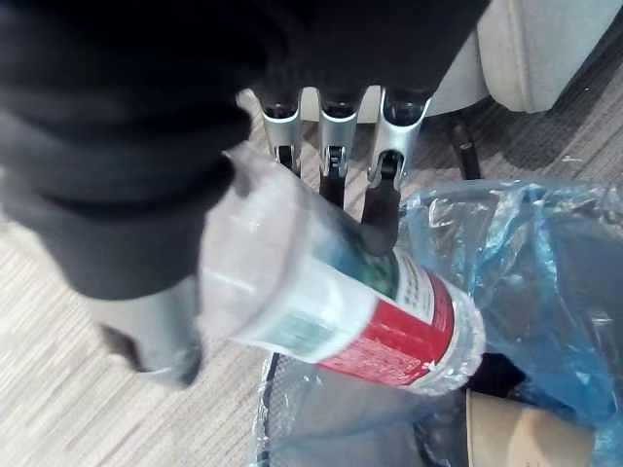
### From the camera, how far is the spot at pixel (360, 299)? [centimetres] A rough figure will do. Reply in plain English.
From where the picture was taken, the spot at pixel (360, 299) is about 10 cm away.

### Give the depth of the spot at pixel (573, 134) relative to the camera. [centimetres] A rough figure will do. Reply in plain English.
The camera sees the spot at pixel (573, 134) at a depth of 40 cm.

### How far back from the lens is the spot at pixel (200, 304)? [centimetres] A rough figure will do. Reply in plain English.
The estimated depth of the spot at pixel (200, 304) from the camera is 7 cm.

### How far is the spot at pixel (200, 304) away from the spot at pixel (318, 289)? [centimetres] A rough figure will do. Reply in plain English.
The vector from the spot at pixel (200, 304) to the spot at pixel (318, 289) has a length of 3 cm.

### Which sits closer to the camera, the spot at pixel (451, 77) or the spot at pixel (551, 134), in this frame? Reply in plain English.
Depth-wise, of the spot at pixel (451, 77) and the spot at pixel (551, 134), the nearer is the spot at pixel (451, 77).

